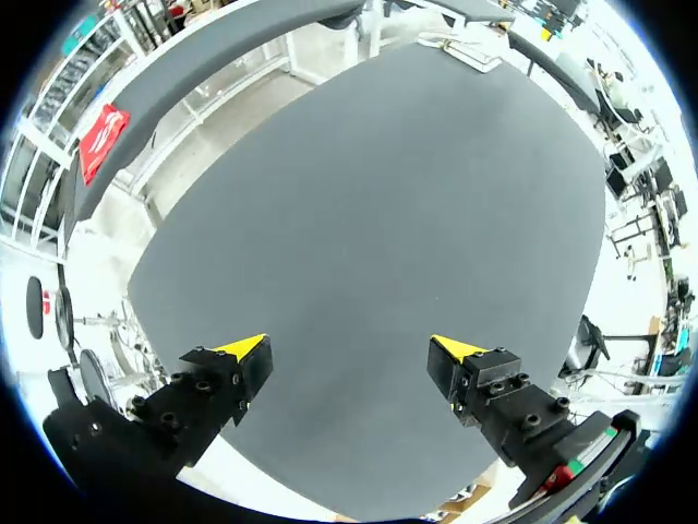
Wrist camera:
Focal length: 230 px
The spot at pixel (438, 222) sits 30 cm from the camera.
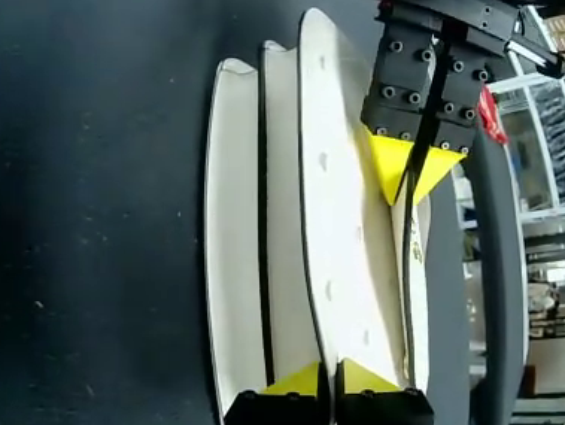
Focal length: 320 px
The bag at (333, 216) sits 12 cm from the camera.
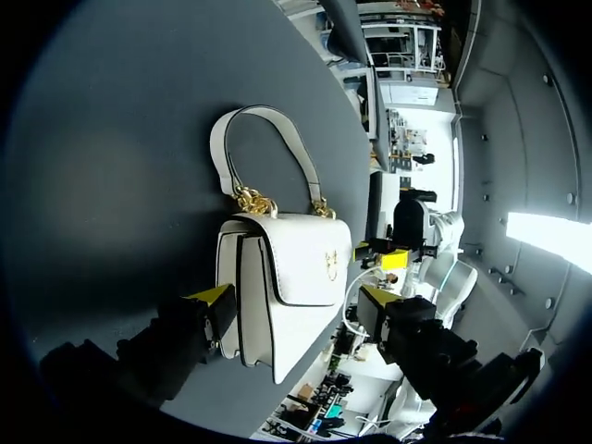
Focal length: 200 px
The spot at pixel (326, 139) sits 32 cm from the camera.
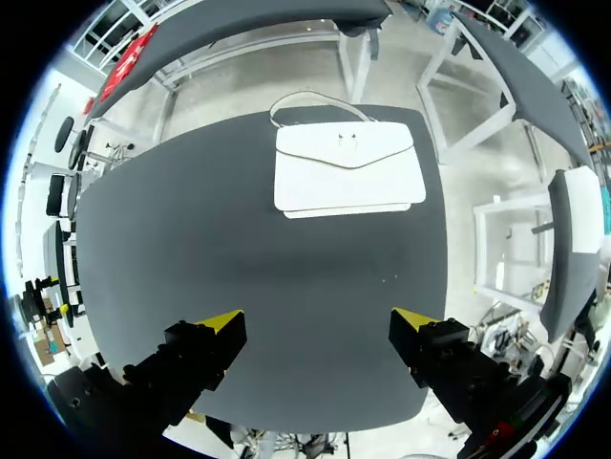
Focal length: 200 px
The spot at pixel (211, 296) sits 31 cm from the camera.
